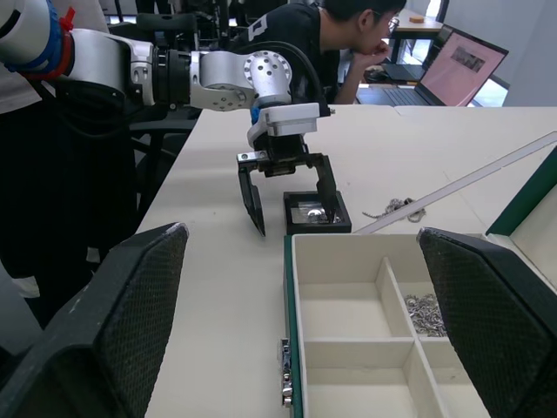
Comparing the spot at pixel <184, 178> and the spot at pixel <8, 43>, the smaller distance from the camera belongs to the spot at pixel <8, 43>.
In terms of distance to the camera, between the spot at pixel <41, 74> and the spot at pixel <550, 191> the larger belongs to the spot at pixel <41, 74>.
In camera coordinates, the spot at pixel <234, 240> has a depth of fourteen inches.
